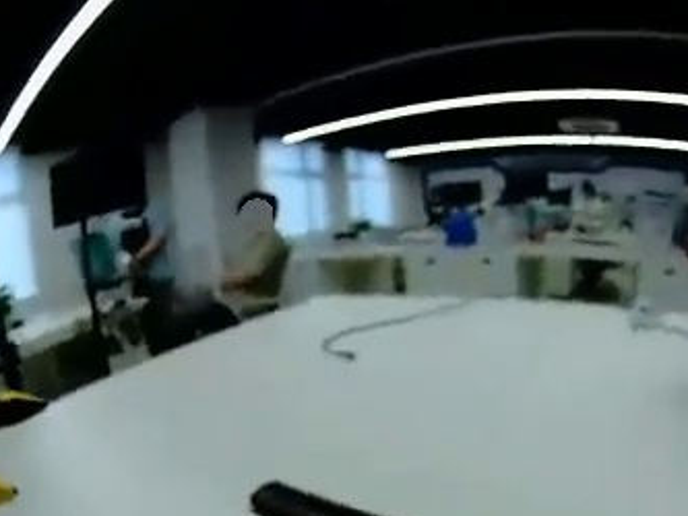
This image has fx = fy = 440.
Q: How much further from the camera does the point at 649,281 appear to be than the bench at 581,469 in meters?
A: 1.79 m
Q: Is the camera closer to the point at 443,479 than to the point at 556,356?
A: yes
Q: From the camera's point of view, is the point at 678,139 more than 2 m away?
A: yes
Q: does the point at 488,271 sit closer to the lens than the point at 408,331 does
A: no
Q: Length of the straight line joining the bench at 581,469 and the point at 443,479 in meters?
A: 0.13 m
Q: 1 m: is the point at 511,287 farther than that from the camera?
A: yes
